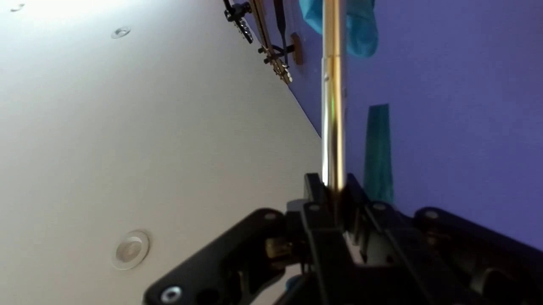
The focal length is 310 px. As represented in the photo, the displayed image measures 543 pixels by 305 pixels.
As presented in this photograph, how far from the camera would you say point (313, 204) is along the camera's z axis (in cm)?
12.8

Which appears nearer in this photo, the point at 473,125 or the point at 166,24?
the point at 473,125

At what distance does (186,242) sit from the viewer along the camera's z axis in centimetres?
103.1

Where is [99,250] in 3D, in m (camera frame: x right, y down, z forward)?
(-0.593, 0.327, 1.057)

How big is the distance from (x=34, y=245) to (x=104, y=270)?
313 mm

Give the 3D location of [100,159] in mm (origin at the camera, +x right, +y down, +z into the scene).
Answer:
(-715, 20, 1287)

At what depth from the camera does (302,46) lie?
3.351ft

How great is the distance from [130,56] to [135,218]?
3.339ft

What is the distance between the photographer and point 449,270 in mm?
82

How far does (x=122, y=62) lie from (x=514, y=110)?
1.78 m

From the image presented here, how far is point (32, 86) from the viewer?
65.57 inches

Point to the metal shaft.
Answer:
(333,123)

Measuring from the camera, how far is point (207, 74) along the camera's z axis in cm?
152.1

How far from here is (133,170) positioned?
1.23 m

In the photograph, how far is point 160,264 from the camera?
1.00 m

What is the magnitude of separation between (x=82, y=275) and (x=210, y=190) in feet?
1.60

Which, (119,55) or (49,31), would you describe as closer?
(119,55)

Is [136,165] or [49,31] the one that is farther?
[49,31]
